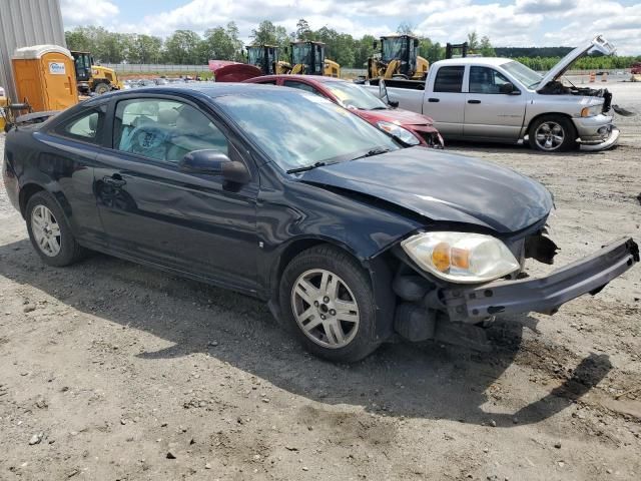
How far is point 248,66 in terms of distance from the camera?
15820mm

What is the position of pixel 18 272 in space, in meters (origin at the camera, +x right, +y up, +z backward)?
(-2.73, -0.29, -4.99)

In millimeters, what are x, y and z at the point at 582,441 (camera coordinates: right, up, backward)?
(1257, -964, -2652)

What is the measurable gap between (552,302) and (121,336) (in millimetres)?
2747

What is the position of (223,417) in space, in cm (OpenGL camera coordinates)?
(-51, -93, -290)

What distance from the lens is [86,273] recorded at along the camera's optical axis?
4.89 meters

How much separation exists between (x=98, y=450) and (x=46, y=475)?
0.24 m

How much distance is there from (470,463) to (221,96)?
9.30 ft

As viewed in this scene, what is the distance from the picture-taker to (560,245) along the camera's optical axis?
211 inches

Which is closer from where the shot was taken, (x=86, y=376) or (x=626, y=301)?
(x=86, y=376)

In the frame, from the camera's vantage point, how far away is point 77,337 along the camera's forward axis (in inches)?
150

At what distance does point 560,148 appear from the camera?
10.9 m

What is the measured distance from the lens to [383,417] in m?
2.87

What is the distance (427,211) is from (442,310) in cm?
53

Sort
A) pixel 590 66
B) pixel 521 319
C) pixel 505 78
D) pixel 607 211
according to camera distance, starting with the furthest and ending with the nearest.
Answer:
1. pixel 590 66
2. pixel 505 78
3. pixel 607 211
4. pixel 521 319

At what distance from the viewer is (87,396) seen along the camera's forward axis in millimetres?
3113

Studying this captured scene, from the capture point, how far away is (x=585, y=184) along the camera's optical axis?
310 inches

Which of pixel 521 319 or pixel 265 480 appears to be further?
pixel 521 319

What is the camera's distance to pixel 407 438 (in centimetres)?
270

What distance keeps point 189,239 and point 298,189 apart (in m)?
0.99

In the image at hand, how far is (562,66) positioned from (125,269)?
893 cm

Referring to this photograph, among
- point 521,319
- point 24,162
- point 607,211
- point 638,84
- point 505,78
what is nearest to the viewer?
point 521,319

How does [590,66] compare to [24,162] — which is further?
[590,66]
